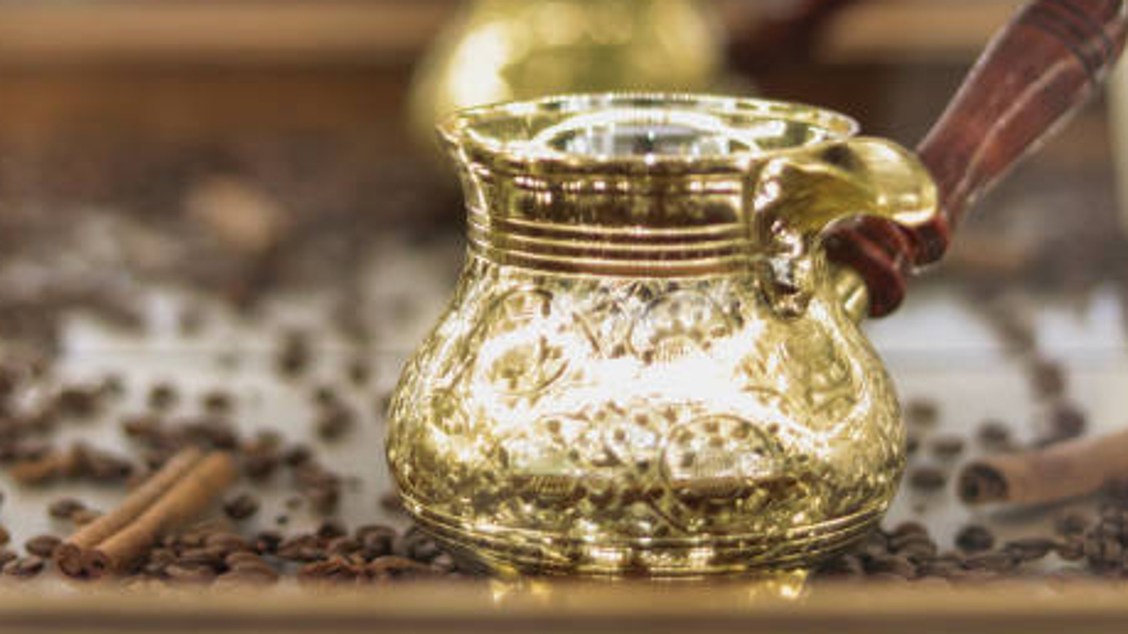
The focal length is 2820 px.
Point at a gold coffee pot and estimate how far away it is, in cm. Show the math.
Location: (699, 313)
Edge pixels: (419, 519), (1126, 3)
Apparent size = √((1126 − 419)² + (519 − 3)²) = 875 px
Actual size ≈ 14.1 cm
Depth = focal length × actual size / apparent size = 2820 × 14.1 / 875 = 45.4 cm
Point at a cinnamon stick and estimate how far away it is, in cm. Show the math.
Location: (124, 512)
Edge pixels: (60, 566), (200, 450)
Apparent size = √((200 − 60)² + (566 − 450)²) = 182 px
Actual size ≈ 3.3 cm
Depth = focal length × actual size / apparent size = 2820 × 3.3 / 182 = 51.1 cm
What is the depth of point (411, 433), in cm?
46.8
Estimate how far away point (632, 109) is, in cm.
50.7
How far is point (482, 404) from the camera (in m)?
0.457
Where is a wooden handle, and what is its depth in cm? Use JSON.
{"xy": [996, 121], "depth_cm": 49.6}
